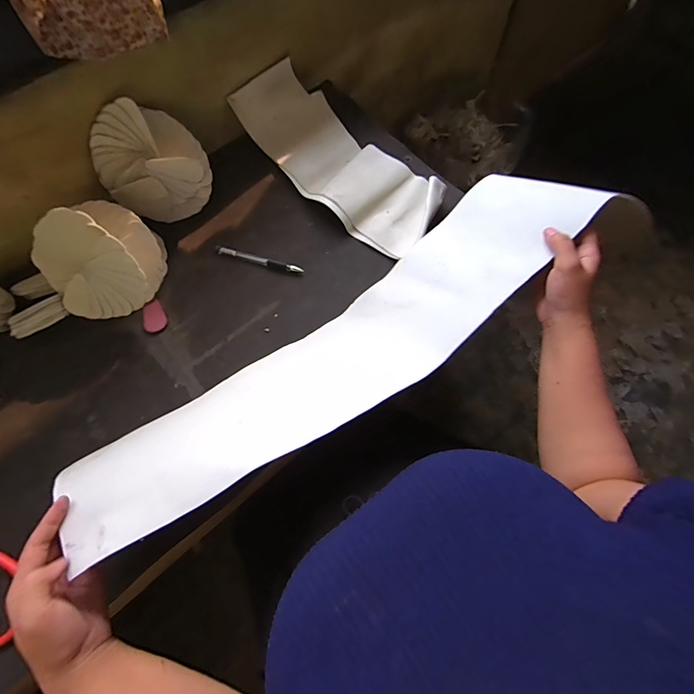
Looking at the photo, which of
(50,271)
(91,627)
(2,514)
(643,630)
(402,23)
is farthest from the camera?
(402,23)

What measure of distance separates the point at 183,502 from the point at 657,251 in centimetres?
131.6

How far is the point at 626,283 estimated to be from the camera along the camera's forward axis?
41.47 inches

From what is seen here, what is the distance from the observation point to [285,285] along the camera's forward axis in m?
0.533

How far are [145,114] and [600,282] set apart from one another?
107.9 cm

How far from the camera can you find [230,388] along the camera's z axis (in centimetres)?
44.7

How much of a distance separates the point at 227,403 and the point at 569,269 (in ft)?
1.289

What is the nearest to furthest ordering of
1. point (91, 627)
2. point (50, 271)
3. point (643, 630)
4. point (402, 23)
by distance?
point (643, 630) < point (91, 627) < point (50, 271) < point (402, 23)

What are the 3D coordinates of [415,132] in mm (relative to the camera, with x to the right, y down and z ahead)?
(155, -482, 864)

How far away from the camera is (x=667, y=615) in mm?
186

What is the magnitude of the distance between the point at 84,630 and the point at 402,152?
2.327 feet

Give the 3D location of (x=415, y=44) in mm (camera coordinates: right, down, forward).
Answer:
(137, -606, 769)

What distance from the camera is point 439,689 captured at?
19.4cm

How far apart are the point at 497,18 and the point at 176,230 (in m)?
0.882

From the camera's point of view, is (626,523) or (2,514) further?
(2,514)

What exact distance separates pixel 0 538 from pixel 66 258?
0.326 m

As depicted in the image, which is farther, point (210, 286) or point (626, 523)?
point (210, 286)

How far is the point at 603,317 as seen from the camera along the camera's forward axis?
101.8cm

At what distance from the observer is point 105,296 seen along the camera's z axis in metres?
0.484

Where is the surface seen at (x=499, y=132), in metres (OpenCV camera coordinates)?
(0.354, -0.497, 0.891)

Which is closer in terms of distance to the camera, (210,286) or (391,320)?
(391,320)

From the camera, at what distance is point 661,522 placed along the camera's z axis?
0.742 ft

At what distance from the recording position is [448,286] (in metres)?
0.459
